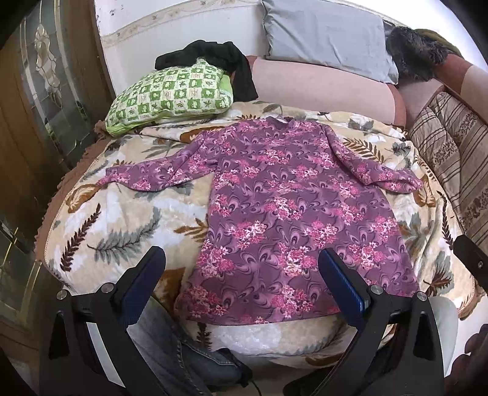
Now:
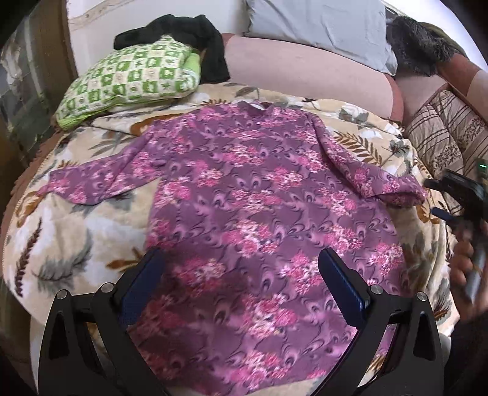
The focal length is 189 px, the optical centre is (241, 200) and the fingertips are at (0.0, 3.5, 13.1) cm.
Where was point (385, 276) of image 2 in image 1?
[384, 241]
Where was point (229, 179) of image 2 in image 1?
[265, 173]
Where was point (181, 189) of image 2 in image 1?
[233, 177]
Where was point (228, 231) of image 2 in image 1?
[267, 203]
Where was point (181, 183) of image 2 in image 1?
[233, 173]
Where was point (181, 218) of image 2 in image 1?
[235, 195]
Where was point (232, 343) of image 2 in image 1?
[272, 275]
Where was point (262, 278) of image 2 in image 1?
[291, 235]
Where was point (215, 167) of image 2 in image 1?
[254, 165]
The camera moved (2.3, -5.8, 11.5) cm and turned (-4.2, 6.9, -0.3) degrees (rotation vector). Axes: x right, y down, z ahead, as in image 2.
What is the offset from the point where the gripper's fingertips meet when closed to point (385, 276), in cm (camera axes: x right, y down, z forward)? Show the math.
Match in image 1: (384, 241)
Lens distortion: too large to triangulate
Depth ≈ 21.0 cm
Right of the camera ≈ 22.3 cm
Down from the camera ≈ 11.8 cm
From the fingertips = (right, down, depth) - fingertips = (22.3, 11.8, 21.0) - (0.0, 3.5, 13.1) = (22.3, 8.3, 7.9) cm
Would the fingertips close on that exact spot? no
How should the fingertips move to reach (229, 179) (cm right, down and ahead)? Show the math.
Match in image 1: (265, 173)
Lens distortion: small
With the camera's turn undone = (265, 173) rotated by (4.2, -6.9, 0.3) degrees = (242, 159)
Disparity in y = 159 - 179 = -20 px
Pixels from centre = 159 - 200 = -41 px
Depth = (focal length * move down - pixels from centre * move ahead) / disparity = (189 * (-5.8) - (-41) * 11.5) / (-20) = (-1096.2 - (-471.5)) / (-20) = -624.7 / (-20) = 31.2 cm
Right of the camera = (x - centre x) * depth / focal length = (229 - 241) * 31.2 / 189 = -2.0 cm
Down from the camera = (y - centre y) * depth / focal length = (179 - 200) * 31.2 / 189 = -3.5 cm
From the fingertips = (right, down, depth) - fingertips = (-2.0, -3.5, 31.2) - (0.0, 3.5, 13.1) = (-2.0, -7.0, 18.1) cm
Would the fingertips close on that exact spot? no
